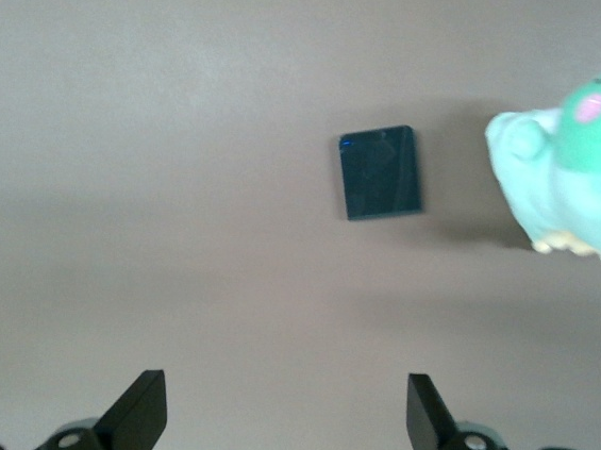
From the camera, how far is the green plush toy at (591, 167)?
(A) 0.417 m
(B) 0.235 m
Answer: (B) 0.235 m
Determine whether the spot at pixel (140, 144) or the spot at pixel (22, 407) is closer to the camera.
(A) the spot at pixel (22, 407)
(B) the spot at pixel (140, 144)
Answer: (B) the spot at pixel (140, 144)
I want to know how far the spot at pixel (389, 355) is from the camera.
(A) 0.210 m
(B) 0.303 m
(C) 0.436 m
(D) 0.146 m
Answer: (C) 0.436 m
Estimate the camera's range to the spot at pixel (135, 318).
(A) 0.472 m
(B) 0.986 m
(C) 2.063 m
(D) 0.226 m
Answer: (A) 0.472 m
How far is the green plush toy at (591, 167) from the spot at pixel (135, 318)?
(A) 0.317 m
(B) 0.920 m
(C) 0.453 m
(D) 0.646 m
Answer: (C) 0.453 m
Is the spot at pixel (21, 292) nearer to the camera than the spot at pixel (487, 6), or the other way round?
(A) the spot at pixel (487, 6)
(B) the spot at pixel (21, 292)
Answer: (A) the spot at pixel (487, 6)
Estimate the distance that separates the spot at pixel (31, 206) and the spot at pixel (21, 292).
(A) 0.220 m
(B) 0.049 m
(C) 0.104 m
Answer: (C) 0.104 m
What distance is the spot at pixel (31, 206) from the camera at?
(A) 0.122 m
(B) 0.237 m
(C) 0.462 m
(D) 0.063 m
Answer: (C) 0.462 m
